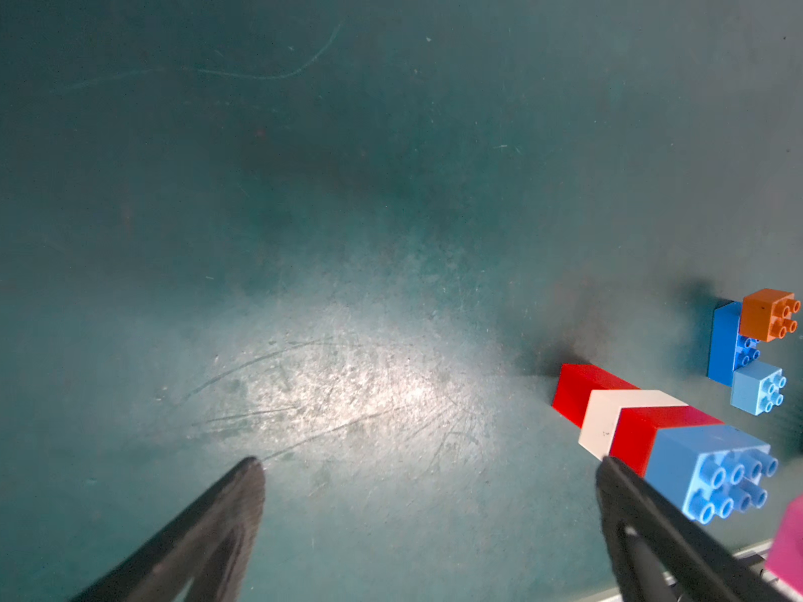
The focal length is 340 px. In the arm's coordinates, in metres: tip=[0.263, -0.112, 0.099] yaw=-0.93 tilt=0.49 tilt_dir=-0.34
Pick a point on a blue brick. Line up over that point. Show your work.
Blue brick: pixel (710, 462)
Going straight down, the gripper lands at: (361, 365)
Error right in the picture ≈ 0.130 m
Error up in the picture ≈ -0.028 m
Picture right, in the arm's axes = (cos(yaw), sin(yaw)) = (cos(-0.93), sin(-0.93)) = (0.598, -0.802)
Picture up, in the arm's axes = (-sin(yaw), cos(yaw)) = (0.802, 0.598)
Move = error right · picture right + error up · picture up = 0.130 · (0.598, -0.802) + (-0.028) · (0.802, 0.598) = (0.055, -0.121) m
Target = tip + move = (0.263, -0.112) + (0.055, -0.121) = (0.318, -0.233) m
Length of the move = √(0.055² + (-0.121)²) = 0.133 m
Lined up before moving (within 0.02 m)? 0.133 ≥ 0.02, so no
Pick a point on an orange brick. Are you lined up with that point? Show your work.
Orange brick: pixel (770, 306)
Going straight down, the gripper lands at: (361, 365)
Error right in the picture ≈ 0.304 m
Error up in the picture ≈ 0.006 m
Picture right, in the arm's axes = (cos(yaw), sin(yaw)) = (cos(-0.93), sin(-0.93)) = (0.598, -0.802)
Picture up, in the arm's axes = (-sin(yaw), cos(yaw)) = (0.802, 0.598)
Move = error right · picture right + error up · picture up = 0.304 · (0.598, -0.802) + 0.006 · (0.802, 0.598) = (0.187, -0.240) m
Target = tip + move = (0.263, -0.112) + (0.187, -0.240) = (0.450, -0.352) m
Length of the move = √(0.187² + (-0.240)²) = 0.304 m
Lined up (within 0.02 m)? 0.304 ≥ 0.02, so no
